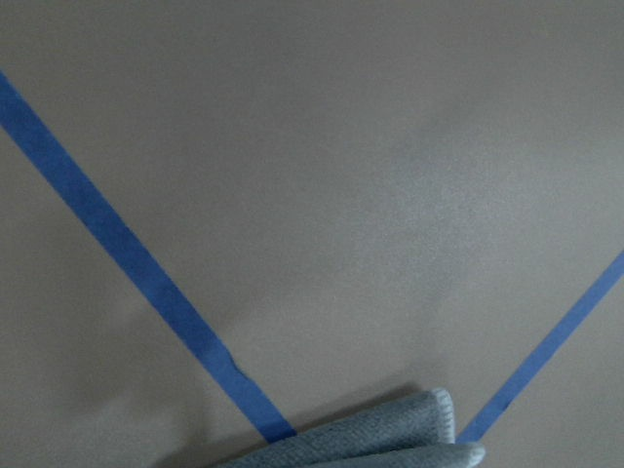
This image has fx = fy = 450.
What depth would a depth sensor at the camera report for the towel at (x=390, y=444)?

18 cm

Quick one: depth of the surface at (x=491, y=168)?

20 cm

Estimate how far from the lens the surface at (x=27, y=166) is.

14 cm

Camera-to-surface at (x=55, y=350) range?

15 cm

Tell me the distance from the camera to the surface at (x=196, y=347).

16 cm

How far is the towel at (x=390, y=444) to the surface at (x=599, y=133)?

18 cm

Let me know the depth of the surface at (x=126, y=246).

15 cm

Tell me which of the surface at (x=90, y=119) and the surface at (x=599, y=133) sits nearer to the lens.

the surface at (x=90, y=119)

